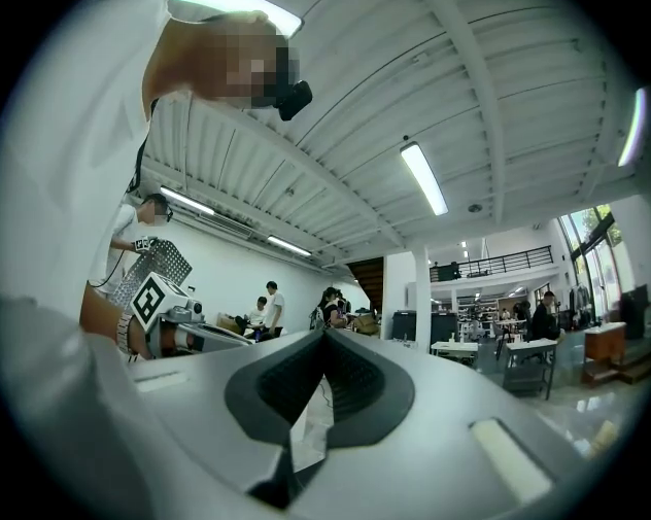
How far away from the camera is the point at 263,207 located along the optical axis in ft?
9.423

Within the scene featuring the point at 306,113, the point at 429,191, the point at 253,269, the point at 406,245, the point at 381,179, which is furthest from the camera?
the point at 253,269

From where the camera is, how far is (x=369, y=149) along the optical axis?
149.4 cm

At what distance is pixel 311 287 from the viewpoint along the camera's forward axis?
5245mm

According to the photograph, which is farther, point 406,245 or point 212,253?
point 212,253

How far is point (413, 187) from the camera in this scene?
188.6 centimetres

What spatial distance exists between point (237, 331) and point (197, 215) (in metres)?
2.910

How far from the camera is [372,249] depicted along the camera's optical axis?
3701 mm

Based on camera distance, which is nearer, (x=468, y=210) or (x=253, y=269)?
(x=468, y=210)

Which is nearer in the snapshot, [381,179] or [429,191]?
[429,191]

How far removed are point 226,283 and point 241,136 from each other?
350.3 cm

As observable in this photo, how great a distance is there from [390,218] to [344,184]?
1134 millimetres

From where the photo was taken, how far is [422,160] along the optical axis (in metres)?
1.158

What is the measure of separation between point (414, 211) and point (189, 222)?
4945 millimetres

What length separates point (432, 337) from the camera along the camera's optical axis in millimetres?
2367

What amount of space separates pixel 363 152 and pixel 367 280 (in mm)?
3428

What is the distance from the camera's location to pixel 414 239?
2962 millimetres

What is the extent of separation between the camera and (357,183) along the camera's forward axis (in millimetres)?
2018

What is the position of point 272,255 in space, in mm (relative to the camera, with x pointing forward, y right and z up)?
(4476, -1573, 120)

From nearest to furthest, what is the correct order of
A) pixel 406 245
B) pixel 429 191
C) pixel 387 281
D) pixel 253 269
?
pixel 429 191, pixel 406 245, pixel 387 281, pixel 253 269

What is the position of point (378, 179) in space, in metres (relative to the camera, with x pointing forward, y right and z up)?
(1.888, 0.714, 1.080)

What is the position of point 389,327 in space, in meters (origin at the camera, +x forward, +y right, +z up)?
(3.218, 1.450, -1.542)

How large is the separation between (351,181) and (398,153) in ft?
2.362
